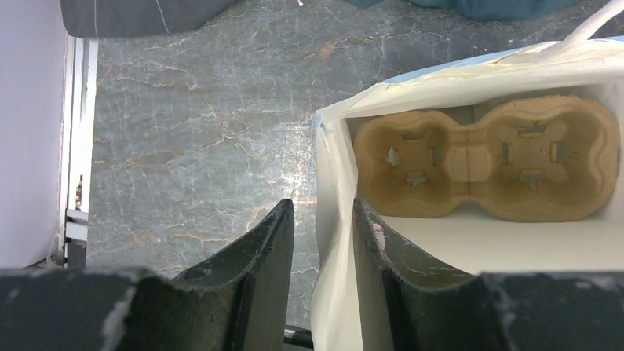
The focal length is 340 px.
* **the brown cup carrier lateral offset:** right 17 cm
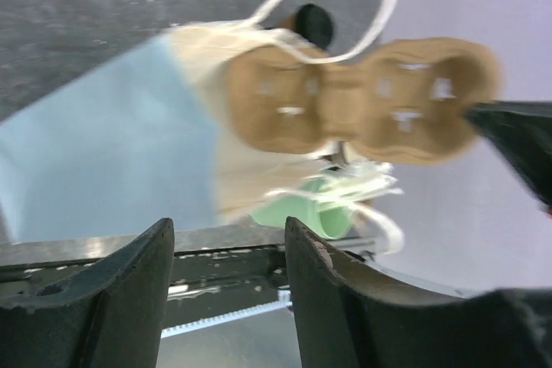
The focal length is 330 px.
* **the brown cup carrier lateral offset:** right 13 cm
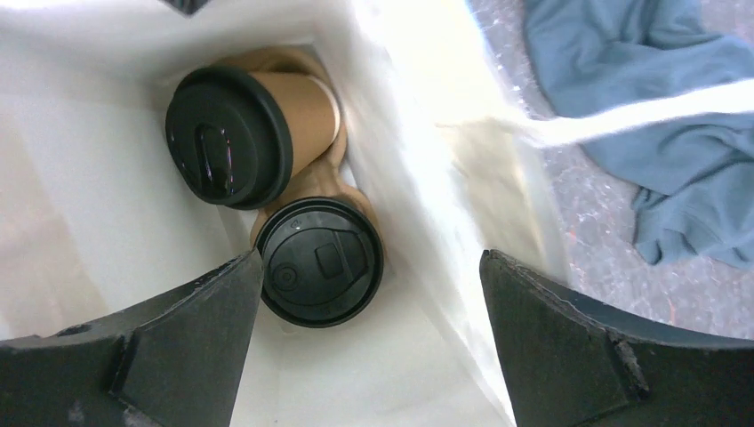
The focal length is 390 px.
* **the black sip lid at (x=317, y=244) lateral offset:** left 4 cm
